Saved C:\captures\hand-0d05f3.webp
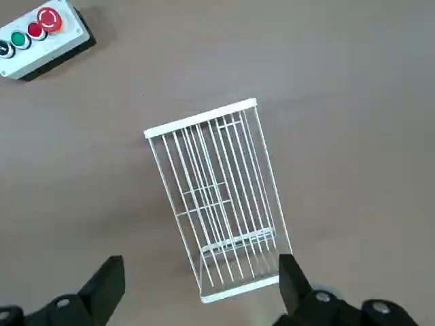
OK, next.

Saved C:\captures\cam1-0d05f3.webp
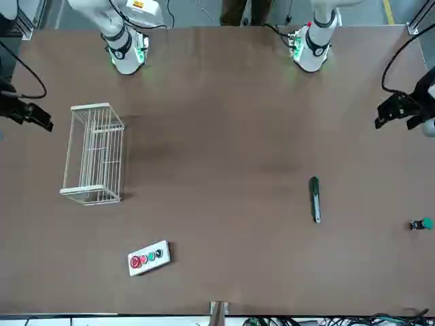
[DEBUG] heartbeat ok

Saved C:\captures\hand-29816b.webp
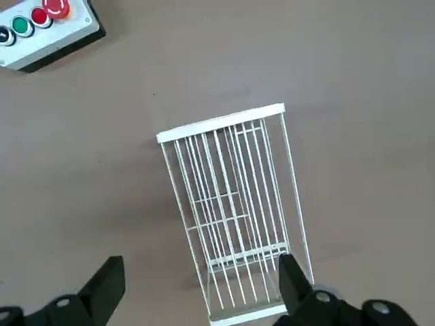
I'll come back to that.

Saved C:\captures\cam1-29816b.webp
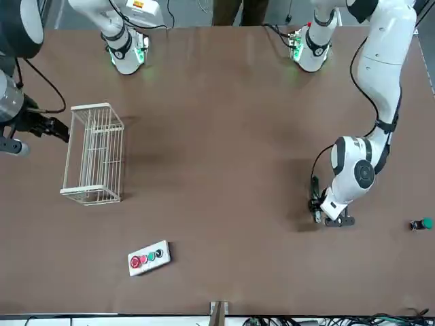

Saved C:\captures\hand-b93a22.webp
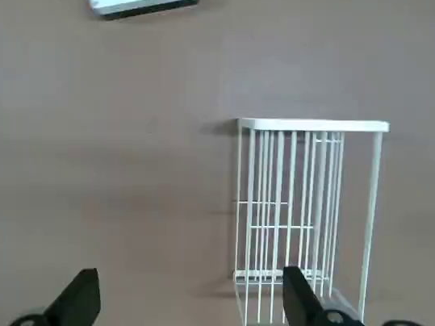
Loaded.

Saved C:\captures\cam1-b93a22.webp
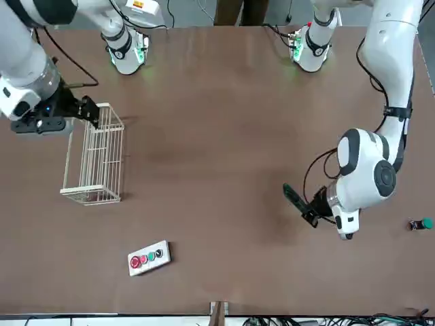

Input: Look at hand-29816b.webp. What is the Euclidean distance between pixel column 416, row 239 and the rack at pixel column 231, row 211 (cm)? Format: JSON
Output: {"answer_cm": 42.1}
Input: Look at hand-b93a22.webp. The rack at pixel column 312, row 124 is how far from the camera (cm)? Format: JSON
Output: {"answer_cm": 39.7}
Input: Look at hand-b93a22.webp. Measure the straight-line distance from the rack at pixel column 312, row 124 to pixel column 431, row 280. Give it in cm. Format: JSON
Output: {"answer_cm": 48.2}
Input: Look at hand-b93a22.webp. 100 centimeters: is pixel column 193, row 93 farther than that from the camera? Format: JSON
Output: {"answer": false}
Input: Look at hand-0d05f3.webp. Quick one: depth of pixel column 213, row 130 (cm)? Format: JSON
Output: {"answer_cm": 57.1}
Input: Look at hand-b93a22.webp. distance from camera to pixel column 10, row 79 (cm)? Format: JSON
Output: {"answer_cm": 53.7}
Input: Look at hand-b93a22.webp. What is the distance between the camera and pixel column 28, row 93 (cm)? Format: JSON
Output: {"answer_cm": 54.2}
